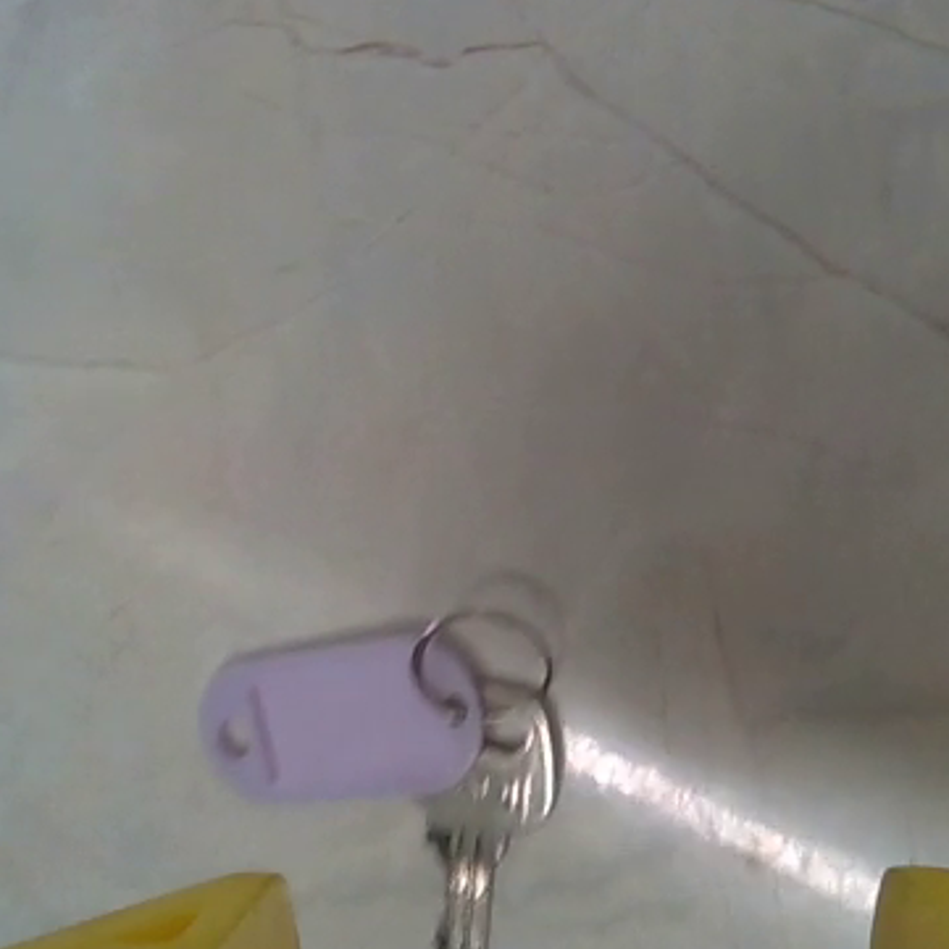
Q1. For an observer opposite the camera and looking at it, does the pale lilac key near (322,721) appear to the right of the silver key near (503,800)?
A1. yes

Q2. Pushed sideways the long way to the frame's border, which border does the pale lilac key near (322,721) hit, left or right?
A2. right

